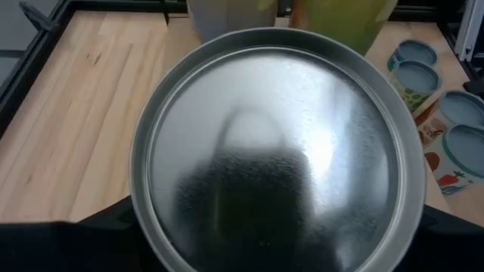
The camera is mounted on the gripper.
(1) Are the gripper fingertips closer than 10 cm to the can seen at column 454, row 154? Write 1 for yes and 0 for no.
Solution: 0
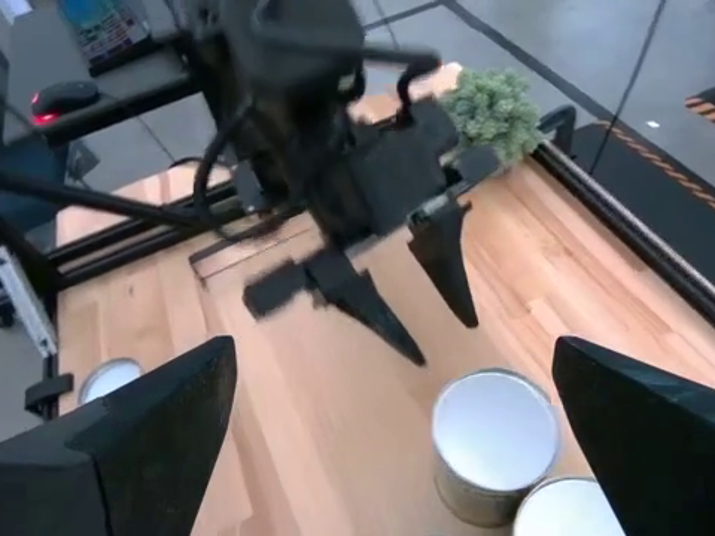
(2) Are the gripper fingertips closer than 8.9 cm to the grey-lidded can seen at column 495, row 416? Write 1 for yes and 0 for no.
Solution: 0
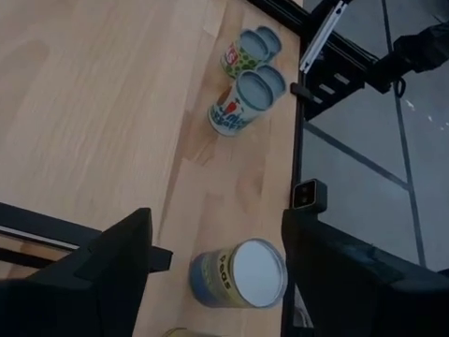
(3) Are the gripper fingertips closer than 40 cm to the can seen at column 238, row 274? Write 1 for yes and 0 for no.
Solution: 1
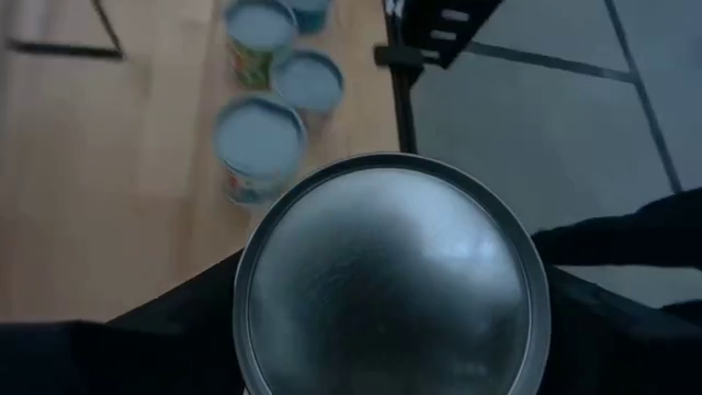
(4) Are the gripper fingertips closer than 46 cm to the silver-topped can seen at column 305, row 72? Write 1 for yes and 0 for no.
Solution: 1
